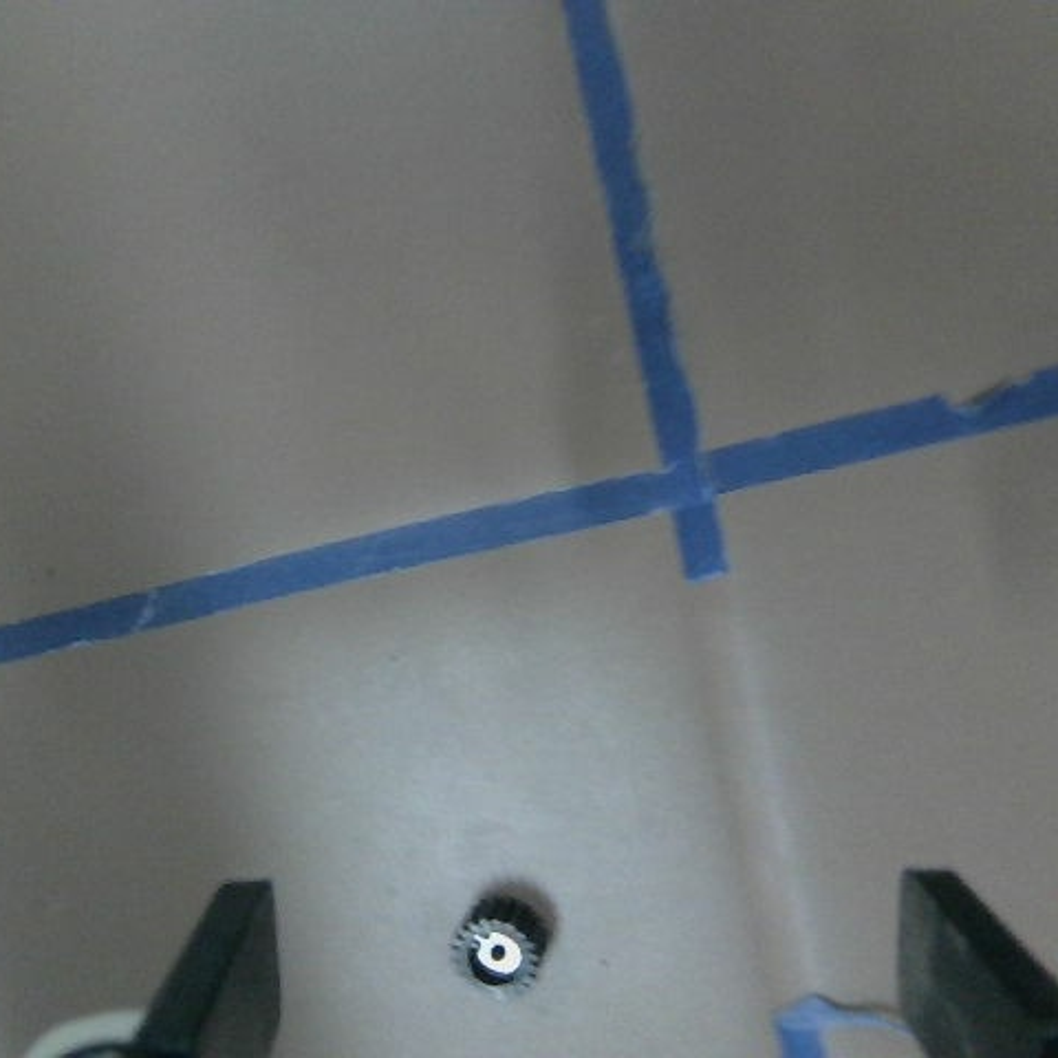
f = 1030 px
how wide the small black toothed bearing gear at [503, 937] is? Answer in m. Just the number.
0.021
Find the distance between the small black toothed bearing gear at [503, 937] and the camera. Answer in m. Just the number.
0.248
